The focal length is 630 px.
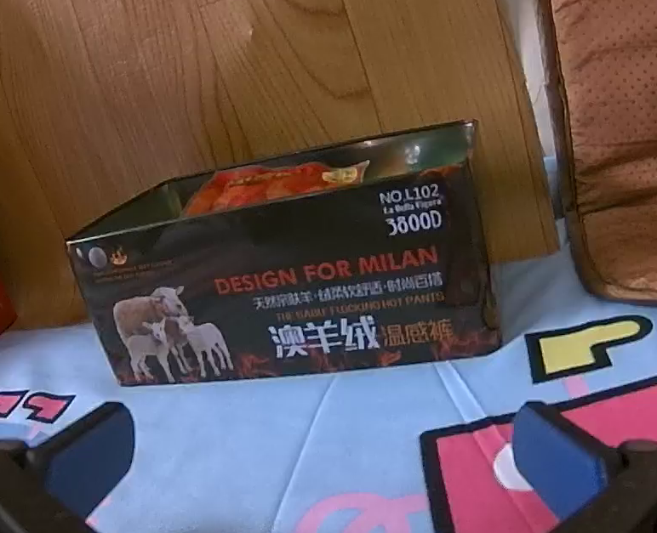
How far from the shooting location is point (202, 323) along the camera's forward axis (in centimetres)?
28.4

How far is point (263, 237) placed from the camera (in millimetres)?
261

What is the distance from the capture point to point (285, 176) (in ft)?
1.083

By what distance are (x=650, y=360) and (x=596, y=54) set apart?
0.191 metres

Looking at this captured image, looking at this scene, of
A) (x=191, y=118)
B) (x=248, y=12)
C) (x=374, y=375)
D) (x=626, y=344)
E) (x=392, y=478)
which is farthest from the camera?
(x=191, y=118)

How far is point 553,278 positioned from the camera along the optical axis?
1.006ft

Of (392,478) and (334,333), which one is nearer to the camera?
(392,478)

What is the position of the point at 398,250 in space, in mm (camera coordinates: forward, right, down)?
(249, 28, -6)

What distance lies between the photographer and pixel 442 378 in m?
0.247

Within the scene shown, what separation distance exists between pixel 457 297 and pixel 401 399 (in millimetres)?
47

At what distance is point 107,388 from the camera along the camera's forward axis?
0.314 m

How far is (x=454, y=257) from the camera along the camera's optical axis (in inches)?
9.66

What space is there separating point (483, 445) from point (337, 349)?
89mm

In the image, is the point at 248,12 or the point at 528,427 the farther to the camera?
the point at 248,12

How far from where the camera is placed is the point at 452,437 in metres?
0.210

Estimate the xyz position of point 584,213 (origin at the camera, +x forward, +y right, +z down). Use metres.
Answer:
(0.354, 0.152, -0.031)

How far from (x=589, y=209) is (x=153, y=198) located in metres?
0.261

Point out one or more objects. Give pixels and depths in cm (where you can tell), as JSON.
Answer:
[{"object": "black box", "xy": [287, 301], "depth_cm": 26.9}, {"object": "orange snack packet", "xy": [282, 186]}, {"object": "cushion", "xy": [602, 122], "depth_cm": 33.5}]
